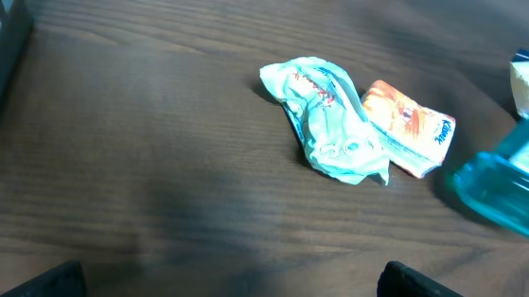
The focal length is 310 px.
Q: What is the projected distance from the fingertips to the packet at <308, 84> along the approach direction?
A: 6.3 in
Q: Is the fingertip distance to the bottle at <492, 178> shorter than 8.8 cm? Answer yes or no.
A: No
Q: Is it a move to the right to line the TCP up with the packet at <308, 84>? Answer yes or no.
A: Yes
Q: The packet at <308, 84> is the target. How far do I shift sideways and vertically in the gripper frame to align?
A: 2.3 in right and 1.2 in up
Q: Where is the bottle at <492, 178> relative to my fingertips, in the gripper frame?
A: 7.1 in right, 0.9 in down and 4.5 in forward
